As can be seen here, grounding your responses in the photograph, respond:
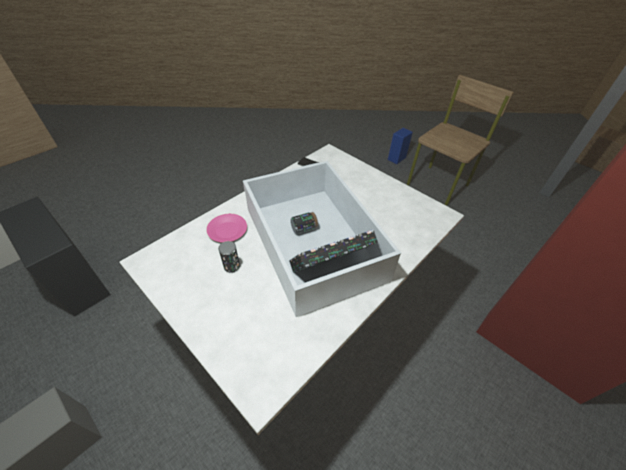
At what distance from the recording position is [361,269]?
3.660ft

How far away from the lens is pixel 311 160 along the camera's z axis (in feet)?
5.89

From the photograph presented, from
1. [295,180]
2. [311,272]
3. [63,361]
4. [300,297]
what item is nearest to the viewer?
[300,297]

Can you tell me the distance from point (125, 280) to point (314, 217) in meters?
1.54

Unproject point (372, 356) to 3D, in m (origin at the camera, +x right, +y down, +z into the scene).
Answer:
(0.342, 0.696, 1.882)

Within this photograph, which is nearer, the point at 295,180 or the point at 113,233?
the point at 295,180

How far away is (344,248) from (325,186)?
1.775ft

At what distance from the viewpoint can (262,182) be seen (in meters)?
1.44

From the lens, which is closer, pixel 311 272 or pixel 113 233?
pixel 311 272

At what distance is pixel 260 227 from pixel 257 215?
52mm

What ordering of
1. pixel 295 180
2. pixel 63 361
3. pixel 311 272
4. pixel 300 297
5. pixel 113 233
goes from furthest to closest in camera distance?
pixel 113 233 → pixel 63 361 → pixel 295 180 → pixel 311 272 → pixel 300 297

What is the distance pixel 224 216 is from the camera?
1472 mm

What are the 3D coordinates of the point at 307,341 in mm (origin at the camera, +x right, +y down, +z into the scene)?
(-17, 354, 1099)

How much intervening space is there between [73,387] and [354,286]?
1633mm

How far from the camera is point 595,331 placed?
1.46 metres

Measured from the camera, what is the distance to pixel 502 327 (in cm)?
183.0

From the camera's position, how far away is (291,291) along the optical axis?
1.09 meters

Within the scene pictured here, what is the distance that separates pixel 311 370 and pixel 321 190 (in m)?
0.87

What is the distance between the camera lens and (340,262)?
1.33 m

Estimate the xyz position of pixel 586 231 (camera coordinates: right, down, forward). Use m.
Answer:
(1.063, -0.014, 1.279)

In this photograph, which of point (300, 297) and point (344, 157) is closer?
point (300, 297)

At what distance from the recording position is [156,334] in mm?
1944

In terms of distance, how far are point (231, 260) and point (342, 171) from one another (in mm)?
820
